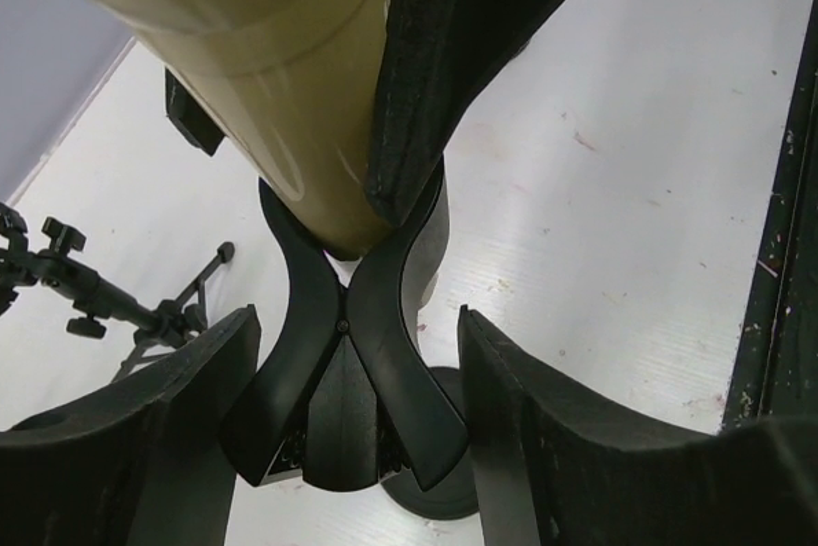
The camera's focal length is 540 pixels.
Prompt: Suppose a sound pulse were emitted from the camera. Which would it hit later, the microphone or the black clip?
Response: the black clip

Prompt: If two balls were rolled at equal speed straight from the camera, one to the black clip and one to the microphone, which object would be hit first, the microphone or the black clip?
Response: the microphone

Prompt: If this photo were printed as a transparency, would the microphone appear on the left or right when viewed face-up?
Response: left

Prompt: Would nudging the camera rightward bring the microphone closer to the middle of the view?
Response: no

